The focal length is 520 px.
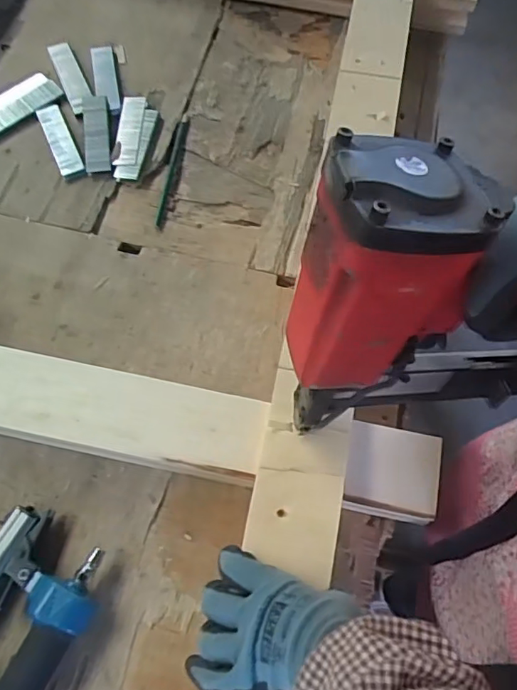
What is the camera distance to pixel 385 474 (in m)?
0.45

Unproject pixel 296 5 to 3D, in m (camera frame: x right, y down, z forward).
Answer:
(0.052, -0.458, 0.704)

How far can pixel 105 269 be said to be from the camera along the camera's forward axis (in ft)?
1.85

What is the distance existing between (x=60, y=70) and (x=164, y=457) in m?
0.51

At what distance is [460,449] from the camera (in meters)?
0.64

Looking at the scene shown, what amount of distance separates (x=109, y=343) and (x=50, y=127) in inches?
11.25

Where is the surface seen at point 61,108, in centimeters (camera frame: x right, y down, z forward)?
(-23.7, -28.5, 63.8)

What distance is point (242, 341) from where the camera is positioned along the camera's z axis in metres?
0.54

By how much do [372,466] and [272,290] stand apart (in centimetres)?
21.6

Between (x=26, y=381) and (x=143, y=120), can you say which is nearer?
(x=26, y=381)

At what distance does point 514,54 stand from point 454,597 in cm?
157.3

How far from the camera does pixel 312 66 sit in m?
0.67

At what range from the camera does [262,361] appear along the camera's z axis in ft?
1.75

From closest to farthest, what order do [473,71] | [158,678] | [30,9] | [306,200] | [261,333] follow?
[158,678], [261,333], [306,200], [30,9], [473,71]

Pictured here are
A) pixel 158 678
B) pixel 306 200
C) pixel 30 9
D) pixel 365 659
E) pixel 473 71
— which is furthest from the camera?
pixel 473 71

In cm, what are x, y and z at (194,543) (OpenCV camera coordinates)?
(-5.7, 17.7, 47.1)

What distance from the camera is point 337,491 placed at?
0.42m

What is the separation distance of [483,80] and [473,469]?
1.30 m

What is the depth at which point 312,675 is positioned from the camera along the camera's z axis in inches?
11.15

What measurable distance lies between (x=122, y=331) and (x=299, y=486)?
9.64 inches

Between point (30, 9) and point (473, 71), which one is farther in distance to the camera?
point (473, 71)

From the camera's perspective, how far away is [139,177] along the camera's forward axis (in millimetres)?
599

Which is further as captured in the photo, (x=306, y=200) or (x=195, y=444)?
(x=306, y=200)
